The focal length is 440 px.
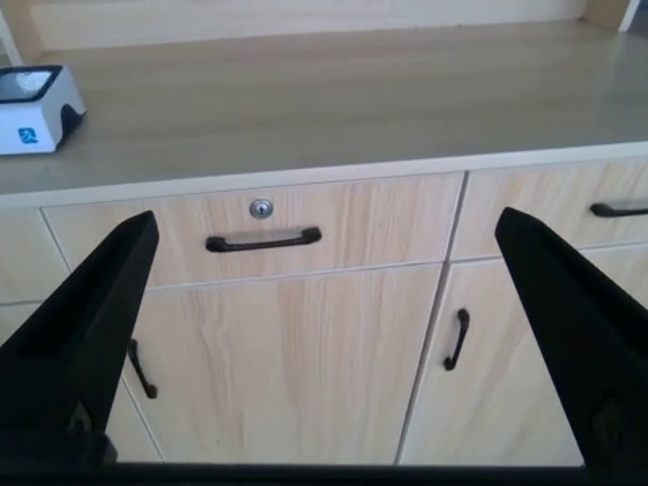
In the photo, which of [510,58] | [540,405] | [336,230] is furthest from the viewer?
[540,405]

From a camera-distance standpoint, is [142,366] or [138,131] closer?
[138,131]

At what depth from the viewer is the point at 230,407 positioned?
736 millimetres

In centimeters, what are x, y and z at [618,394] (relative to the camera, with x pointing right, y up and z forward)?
(5.1, -2.6, 7.9)

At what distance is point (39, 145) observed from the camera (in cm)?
47.3

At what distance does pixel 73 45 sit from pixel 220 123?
1.467 ft

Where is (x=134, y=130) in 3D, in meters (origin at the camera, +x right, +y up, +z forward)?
(-0.231, 0.137, 0.528)

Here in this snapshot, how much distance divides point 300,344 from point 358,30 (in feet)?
1.932

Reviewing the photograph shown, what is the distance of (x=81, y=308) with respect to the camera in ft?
0.272

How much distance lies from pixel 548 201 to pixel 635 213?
10.9cm

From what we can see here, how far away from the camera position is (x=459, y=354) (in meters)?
0.721

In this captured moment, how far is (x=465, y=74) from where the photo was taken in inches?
26.67

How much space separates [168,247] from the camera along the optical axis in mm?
494

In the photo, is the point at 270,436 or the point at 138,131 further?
the point at 270,436

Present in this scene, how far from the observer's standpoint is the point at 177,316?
573 millimetres

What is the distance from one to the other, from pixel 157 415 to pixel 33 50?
65.4 centimetres

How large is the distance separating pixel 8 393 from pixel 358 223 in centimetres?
47.1

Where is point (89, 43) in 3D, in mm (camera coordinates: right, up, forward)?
(-421, 358, 772)

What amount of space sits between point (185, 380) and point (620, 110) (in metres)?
0.705

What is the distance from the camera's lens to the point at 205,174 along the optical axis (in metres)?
0.451

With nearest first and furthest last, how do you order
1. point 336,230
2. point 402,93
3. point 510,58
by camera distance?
point 336,230 → point 402,93 → point 510,58

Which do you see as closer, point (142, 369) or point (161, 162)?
point (161, 162)

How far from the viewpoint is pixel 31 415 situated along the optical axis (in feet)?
0.199
